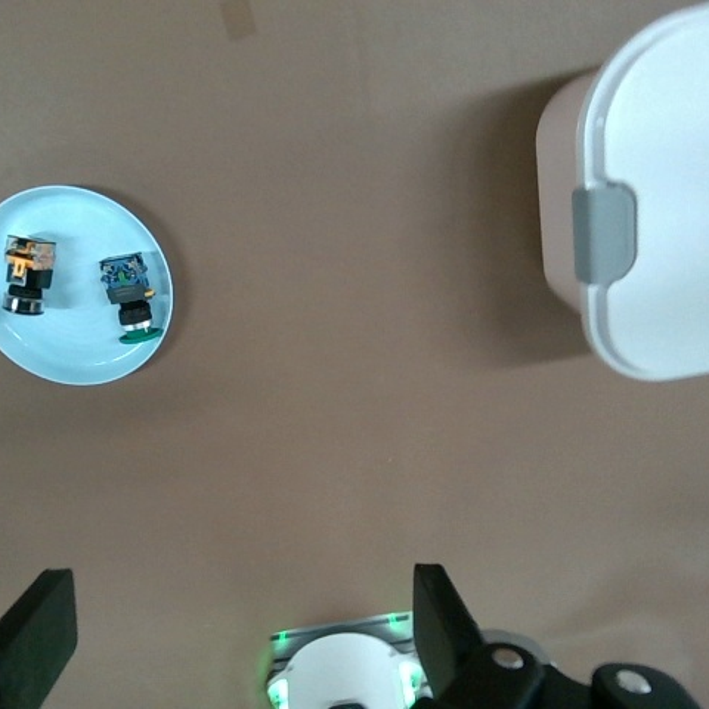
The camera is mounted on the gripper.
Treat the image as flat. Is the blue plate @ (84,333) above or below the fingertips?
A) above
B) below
A) above
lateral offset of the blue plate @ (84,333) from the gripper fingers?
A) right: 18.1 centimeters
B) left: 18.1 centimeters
B) left: 18.1 centimeters
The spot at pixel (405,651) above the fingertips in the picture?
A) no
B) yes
A) no
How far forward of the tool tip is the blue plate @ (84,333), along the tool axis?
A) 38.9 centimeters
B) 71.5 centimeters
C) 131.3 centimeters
A) 38.9 centimeters
